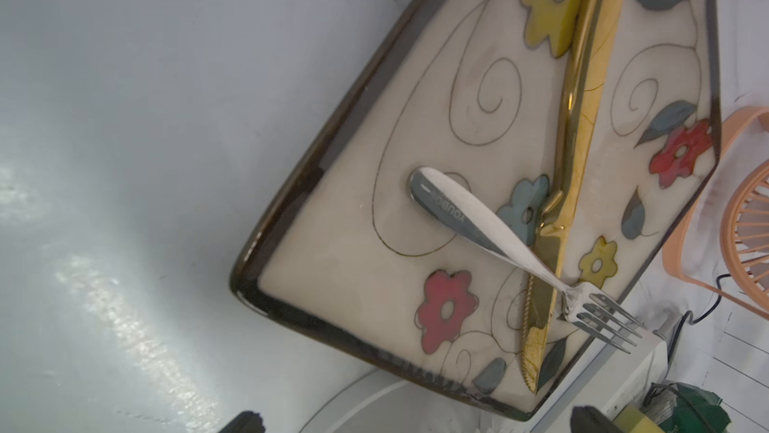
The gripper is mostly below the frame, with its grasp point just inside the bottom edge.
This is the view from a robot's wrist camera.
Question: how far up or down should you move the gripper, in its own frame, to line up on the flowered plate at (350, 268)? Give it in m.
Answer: 0.028 meters up

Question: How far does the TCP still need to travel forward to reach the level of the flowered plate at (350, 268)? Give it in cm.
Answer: 3.4 centimeters

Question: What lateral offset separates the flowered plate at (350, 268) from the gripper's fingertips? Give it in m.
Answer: 0.017 meters to the left

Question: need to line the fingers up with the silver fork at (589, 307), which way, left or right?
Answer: right

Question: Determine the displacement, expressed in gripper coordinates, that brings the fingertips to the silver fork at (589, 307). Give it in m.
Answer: 0.120 meters to the right, then 0.037 meters down, then 0.097 meters forward

